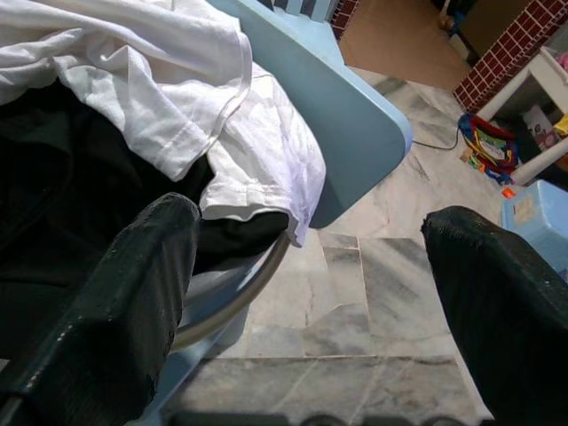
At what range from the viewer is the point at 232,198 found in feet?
0.843

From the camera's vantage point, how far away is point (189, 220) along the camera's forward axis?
0.299ft

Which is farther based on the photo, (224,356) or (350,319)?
(350,319)

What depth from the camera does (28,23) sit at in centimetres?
21.9

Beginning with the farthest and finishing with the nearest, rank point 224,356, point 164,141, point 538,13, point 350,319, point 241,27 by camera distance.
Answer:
point 538,13 > point 350,319 > point 224,356 > point 241,27 > point 164,141

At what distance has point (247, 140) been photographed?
273 millimetres

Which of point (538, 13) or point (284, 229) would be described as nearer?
point (284, 229)

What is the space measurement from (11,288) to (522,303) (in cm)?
23.1

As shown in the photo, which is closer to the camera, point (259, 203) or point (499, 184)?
point (259, 203)

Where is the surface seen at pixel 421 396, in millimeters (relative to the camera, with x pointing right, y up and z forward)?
(355, -483, 919)

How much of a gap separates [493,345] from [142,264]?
0.231 feet

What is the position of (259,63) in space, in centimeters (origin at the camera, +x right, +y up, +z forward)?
(-2.7, 16.0, 38.5)

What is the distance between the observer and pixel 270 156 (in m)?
0.282

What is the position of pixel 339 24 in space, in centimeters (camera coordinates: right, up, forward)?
(20.6, 69.6, 132.1)

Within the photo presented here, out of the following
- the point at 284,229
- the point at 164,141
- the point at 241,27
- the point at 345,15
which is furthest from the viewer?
the point at 345,15

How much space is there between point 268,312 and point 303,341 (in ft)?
0.371

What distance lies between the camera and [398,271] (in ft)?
3.681

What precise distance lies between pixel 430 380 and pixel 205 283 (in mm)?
927

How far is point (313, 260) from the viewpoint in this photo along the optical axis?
104.2 cm

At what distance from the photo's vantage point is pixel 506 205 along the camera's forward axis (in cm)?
147.8

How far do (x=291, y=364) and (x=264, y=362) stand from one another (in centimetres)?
6.7

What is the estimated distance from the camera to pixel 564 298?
0.059m

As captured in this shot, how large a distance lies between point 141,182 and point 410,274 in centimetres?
103.8
